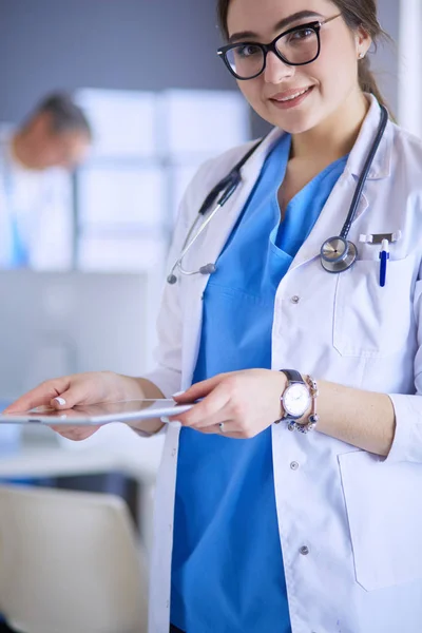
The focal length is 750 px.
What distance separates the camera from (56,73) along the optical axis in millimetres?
5504

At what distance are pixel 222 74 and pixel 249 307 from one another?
4926 millimetres

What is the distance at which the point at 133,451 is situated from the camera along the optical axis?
95.0 inches

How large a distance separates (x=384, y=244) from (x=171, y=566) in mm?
624

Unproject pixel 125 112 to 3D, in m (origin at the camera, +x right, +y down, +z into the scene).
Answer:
(-0.66, -1.57, 5.76)

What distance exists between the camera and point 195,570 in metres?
1.19

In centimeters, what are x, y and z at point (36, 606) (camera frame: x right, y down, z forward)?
(-40, 67, 173)

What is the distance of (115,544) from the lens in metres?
1.65

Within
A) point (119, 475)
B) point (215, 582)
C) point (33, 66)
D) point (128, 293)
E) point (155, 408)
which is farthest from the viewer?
point (33, 66)

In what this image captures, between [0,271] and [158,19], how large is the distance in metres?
3.82

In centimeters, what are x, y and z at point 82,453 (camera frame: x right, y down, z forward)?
(-41, 43, 238)

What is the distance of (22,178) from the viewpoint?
5449mm

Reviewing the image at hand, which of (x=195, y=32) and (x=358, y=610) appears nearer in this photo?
(x=358, y=610)

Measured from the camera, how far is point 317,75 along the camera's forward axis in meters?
1.11

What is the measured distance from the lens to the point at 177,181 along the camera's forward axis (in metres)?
5.88

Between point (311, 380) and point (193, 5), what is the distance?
528cm

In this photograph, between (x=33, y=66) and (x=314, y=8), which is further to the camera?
(x=33, y=66)

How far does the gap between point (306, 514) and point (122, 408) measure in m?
0.31

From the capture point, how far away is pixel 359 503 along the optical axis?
107 cm

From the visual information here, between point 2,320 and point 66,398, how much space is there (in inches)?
54.2

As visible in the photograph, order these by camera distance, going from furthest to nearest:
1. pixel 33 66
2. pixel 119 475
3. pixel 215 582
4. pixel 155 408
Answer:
pixel 33 66 > pixel 119 475 > pixel 215 582 > pixel 155 408

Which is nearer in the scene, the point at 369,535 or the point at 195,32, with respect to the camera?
the point at 369,535

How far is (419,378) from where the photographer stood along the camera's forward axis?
3.46 feet
